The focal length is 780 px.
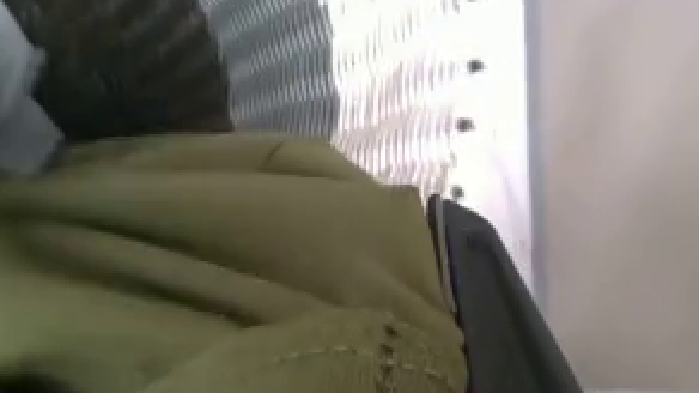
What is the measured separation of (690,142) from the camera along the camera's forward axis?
2.907ft

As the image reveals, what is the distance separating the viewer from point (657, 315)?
2.924ft

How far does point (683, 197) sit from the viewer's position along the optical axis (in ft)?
2.905

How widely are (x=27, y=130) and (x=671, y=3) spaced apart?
2.376ft

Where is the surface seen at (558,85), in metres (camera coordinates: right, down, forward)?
(0.273, -0.145, 1.027)

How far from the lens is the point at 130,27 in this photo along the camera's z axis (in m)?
0.670

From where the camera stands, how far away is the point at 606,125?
0.970 metres

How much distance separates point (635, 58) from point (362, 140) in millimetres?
587

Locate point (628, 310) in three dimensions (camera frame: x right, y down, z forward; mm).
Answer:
(333, 137, 921)

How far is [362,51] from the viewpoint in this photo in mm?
496

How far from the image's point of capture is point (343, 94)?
0.517 m

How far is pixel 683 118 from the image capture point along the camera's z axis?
0.897 metres

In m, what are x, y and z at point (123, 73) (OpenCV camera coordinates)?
(-0.199, -0.107, 0.688)

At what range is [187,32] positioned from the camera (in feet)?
2.144
